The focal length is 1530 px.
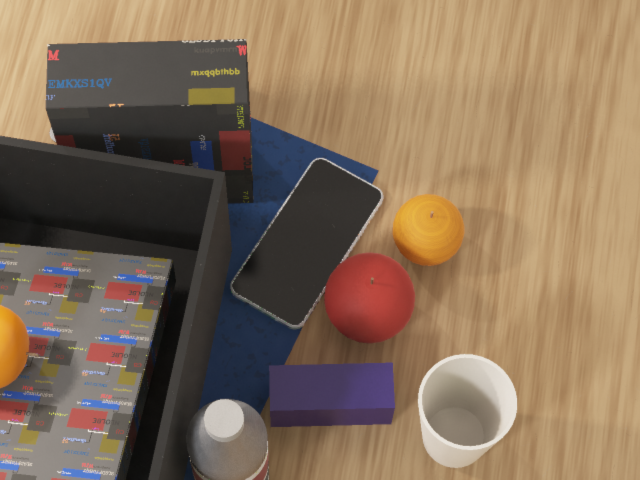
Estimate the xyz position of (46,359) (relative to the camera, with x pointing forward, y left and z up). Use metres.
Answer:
(1.257, 0.224, -0.098)

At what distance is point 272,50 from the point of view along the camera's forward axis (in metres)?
1.499

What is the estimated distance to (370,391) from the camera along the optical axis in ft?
4.310

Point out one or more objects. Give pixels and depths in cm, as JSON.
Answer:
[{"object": "box", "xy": [157, 103], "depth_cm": 124.7}, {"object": "phone", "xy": [306, 243], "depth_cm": 141.2}]

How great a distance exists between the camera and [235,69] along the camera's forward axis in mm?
1261

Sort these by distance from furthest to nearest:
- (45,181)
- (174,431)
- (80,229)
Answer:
(80,229), (45,181), (174,431)

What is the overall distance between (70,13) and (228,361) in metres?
0.394

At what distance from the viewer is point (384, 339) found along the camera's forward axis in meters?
1.351

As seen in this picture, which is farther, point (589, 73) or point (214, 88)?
point (589, 73)

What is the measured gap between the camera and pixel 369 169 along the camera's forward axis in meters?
1.451

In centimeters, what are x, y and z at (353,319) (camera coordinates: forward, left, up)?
(133.0, -2.9, -6.9)

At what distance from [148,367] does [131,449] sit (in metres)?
0.073

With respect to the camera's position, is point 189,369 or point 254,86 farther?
point 254,86

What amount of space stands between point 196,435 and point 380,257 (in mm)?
254

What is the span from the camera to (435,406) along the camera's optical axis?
1341 millimetres

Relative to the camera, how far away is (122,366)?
1.251 metres

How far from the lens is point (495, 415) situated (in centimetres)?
131.1

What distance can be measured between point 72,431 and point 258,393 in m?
0.209
